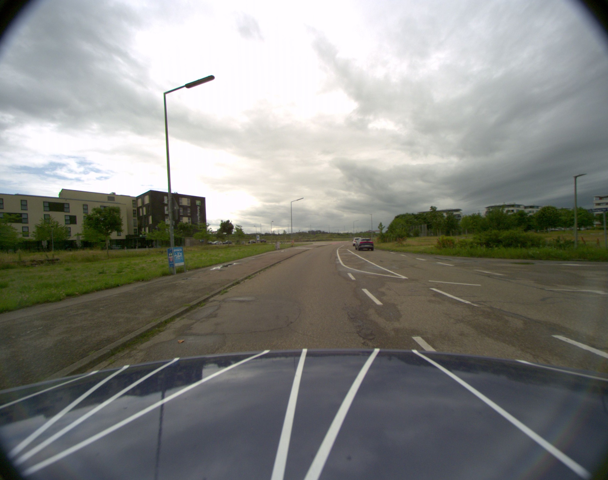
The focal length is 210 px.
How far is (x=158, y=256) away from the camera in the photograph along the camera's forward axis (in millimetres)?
23366

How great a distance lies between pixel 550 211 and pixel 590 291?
239 feet

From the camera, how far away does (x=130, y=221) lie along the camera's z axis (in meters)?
65.6

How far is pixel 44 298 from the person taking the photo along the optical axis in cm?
581

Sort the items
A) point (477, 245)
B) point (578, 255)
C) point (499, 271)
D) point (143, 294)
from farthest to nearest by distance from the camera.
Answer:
point (477, 245) → point (578, 255) → point (499, 271) → point (143, 294)

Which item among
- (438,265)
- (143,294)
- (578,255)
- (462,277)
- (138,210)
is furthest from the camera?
(138,210)

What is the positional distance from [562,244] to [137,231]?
289 feet

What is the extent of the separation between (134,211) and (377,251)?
75555 millimetres

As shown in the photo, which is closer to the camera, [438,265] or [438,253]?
[438,265]

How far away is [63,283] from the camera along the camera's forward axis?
28.1 feet

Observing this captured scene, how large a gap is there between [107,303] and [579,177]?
2455 centimetres

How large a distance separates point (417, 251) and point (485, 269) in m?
10.2

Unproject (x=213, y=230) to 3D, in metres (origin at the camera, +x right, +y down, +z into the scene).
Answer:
(-21.54, -2.69, 49.94)

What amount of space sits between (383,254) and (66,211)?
7509 centimetres

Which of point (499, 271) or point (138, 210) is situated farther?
point (138, 210)

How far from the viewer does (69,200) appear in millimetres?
53592

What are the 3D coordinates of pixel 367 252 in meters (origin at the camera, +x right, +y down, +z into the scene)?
(6.57, 1.09, 22.62)

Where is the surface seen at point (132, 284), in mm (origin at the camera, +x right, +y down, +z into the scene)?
(-6604, 1600, 8160)

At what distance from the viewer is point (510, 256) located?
1474 centimetres

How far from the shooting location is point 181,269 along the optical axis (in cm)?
1052

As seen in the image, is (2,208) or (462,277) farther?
(2,208)

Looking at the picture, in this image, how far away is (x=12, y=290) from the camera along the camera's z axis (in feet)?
24.3

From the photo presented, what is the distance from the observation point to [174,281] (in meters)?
8.71
